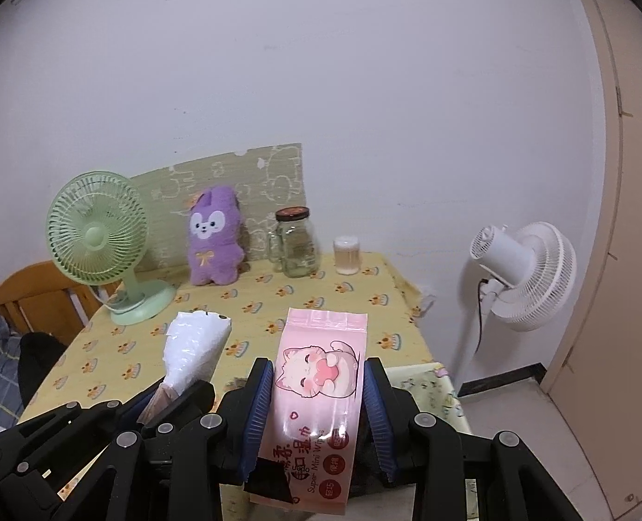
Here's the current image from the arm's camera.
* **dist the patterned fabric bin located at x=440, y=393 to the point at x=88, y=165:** 90.4 centimeters
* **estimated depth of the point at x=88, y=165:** 56.3 centimeters
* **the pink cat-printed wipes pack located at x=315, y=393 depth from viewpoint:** 10.7 centimeters
